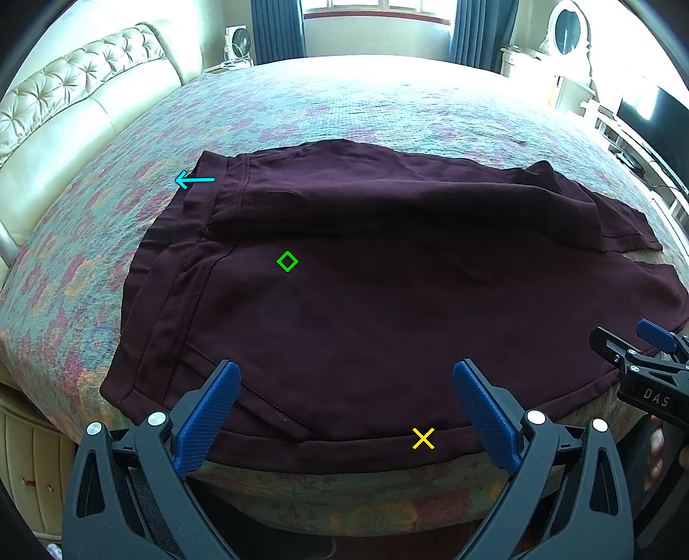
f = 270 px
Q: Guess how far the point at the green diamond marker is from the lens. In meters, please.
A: 0.177 m
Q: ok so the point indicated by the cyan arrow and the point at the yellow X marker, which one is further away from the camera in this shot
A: The point indicated by the cyan arrow
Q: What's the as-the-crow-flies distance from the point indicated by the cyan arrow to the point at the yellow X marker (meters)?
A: 0.395 m
